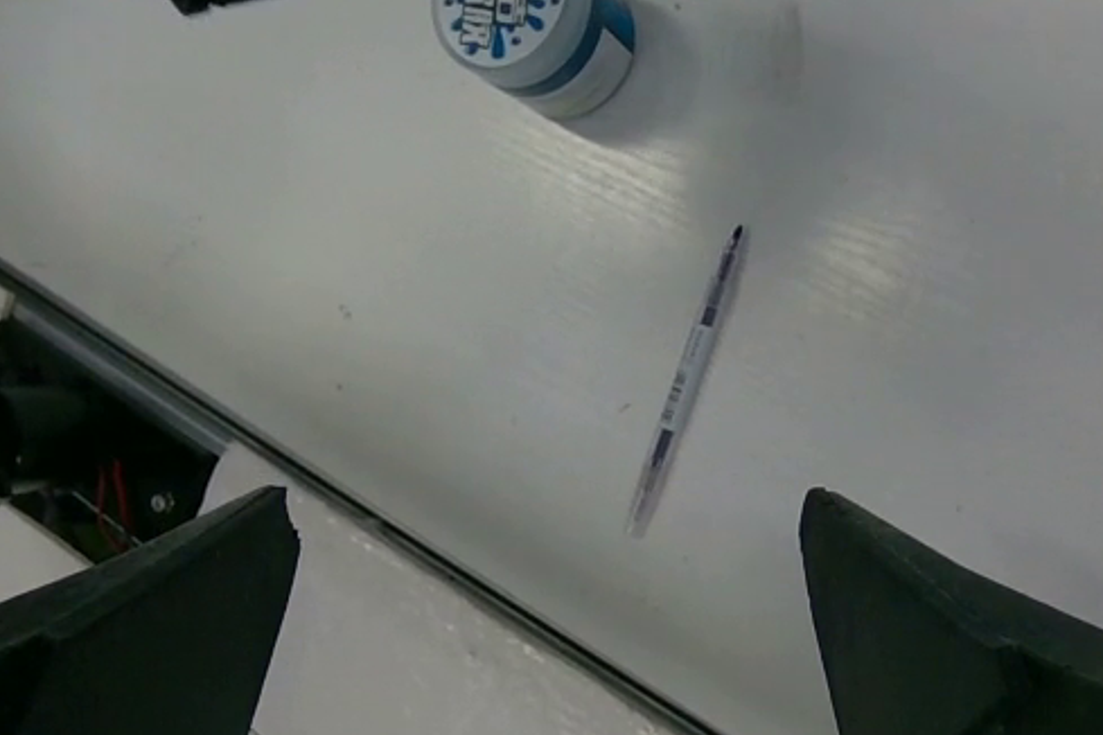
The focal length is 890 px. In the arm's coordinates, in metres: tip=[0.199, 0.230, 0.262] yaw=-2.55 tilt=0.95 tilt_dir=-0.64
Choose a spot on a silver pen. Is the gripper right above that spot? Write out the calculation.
Silver pen: at (718, 296)
Going straight down, the gripper lands at: (816, 446)
Offset right in the image ≈ -0.041 m
Offset up in the image ≈ 0.064 m
Image right, in the arm's axes = (cos(yaw), sin(yaw)) = (cos(-2.55), sin(-2.55)) = (-0.830, -0.558)
Image up, in the arm's axes = (-sin(yaw), cos(yaw)) = (0.558, -0.830)
Move = offset right × image right + offset up × image up = -0.041 × (-0.830, -0.558) + 0.064 × (0.558, -0.830) = (0.070, -0.030) m
Target = tip + move = (0.199, 0.230) + (0.070, -0.030) = (0.269, 0.200) m
Distance to move = √(0.070² + (-0.030)²) = 0.076 m
Lined up (within 0.02 m)? 0.076 ≥ 0.02, so no
